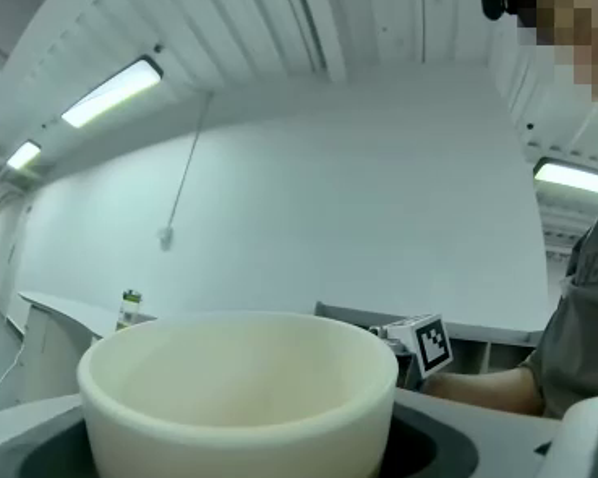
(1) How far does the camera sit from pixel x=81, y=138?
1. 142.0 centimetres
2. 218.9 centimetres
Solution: 2
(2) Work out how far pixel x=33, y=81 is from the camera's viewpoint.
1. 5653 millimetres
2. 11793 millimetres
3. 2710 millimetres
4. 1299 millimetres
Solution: 4
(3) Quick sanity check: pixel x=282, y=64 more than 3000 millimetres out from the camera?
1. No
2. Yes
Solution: 1
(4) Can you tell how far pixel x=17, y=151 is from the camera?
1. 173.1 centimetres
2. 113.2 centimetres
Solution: 1
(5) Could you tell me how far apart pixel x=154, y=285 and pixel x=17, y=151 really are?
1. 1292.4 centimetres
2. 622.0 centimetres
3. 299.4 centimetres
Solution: 3
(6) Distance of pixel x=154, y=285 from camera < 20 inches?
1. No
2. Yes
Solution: 1
